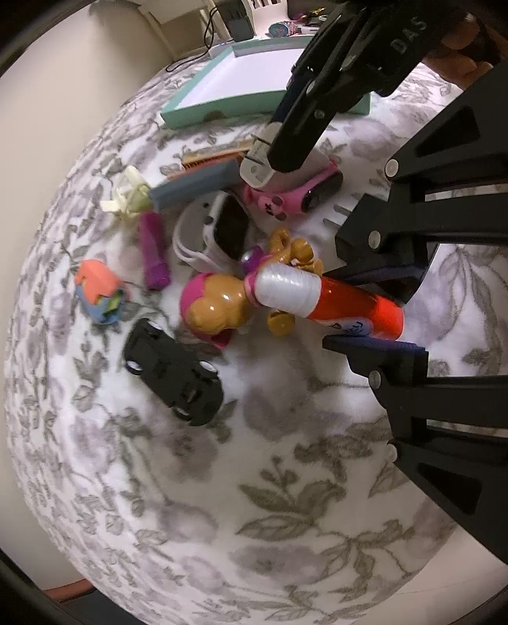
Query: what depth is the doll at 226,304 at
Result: 11.0 centimetres
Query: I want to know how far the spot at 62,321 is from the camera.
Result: 19.6 centimetres
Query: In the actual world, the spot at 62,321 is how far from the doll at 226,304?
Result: 22.8 centimetres
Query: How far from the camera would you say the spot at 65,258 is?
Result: 21.5 centimetres
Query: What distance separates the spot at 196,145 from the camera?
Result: 19.6 centimetres
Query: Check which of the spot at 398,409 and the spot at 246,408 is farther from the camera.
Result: the spot at 246,408
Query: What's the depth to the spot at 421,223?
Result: 5.6 centimetres
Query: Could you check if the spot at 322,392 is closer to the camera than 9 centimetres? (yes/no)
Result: no
